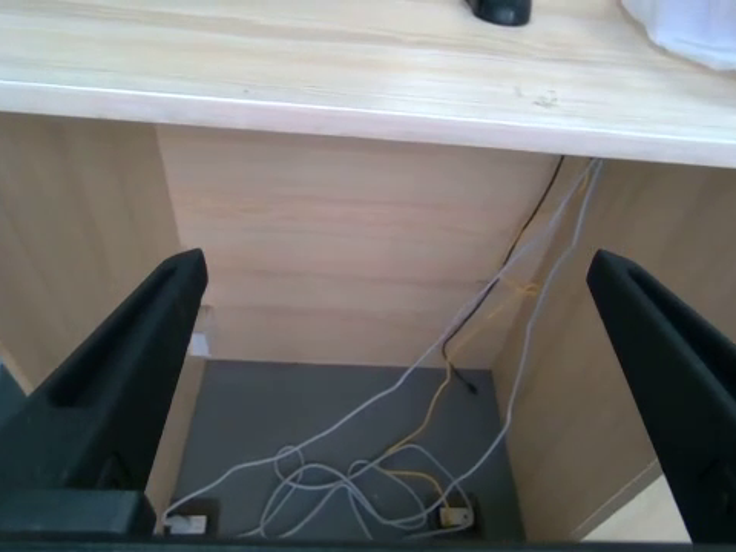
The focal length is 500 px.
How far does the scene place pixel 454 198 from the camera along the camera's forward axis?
0.934 meters

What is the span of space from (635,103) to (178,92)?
280mm

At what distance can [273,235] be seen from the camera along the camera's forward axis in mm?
984

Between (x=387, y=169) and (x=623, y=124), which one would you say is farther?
(x=387, y=169)

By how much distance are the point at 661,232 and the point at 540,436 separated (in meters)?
0.502

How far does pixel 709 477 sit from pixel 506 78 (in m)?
0.299

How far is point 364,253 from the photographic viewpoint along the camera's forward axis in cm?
102.2

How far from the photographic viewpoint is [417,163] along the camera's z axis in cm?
88.3

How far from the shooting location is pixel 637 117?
0.312 metres

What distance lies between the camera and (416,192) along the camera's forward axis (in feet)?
3.031

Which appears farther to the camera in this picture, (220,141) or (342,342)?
(342,342)

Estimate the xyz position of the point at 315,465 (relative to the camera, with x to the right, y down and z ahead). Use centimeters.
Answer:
(-11.6, 41.6, 110.6)

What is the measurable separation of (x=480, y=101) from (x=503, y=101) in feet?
0.050

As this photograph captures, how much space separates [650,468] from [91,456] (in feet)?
2.623

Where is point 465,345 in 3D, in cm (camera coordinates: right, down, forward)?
(23.4, 17.0, 122.9)

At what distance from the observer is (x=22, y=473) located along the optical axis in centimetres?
7.0

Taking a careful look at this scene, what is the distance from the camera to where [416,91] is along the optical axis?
30.3 cm

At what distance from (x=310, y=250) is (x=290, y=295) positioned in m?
0.138

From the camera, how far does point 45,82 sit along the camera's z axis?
0.869 feet

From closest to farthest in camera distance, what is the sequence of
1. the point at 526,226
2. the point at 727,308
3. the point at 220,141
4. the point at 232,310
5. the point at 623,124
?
the point at 623,124 < the point at 727,308 < the point at 220,141 < the point at 526,226 < the point at 232,310

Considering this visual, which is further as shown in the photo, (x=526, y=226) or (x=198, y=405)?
(x=198, y=405)

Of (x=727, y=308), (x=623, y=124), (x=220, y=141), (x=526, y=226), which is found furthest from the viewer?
(x=526, y=226)

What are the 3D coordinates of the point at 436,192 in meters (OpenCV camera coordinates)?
(0.123, -0.149, 0.925)
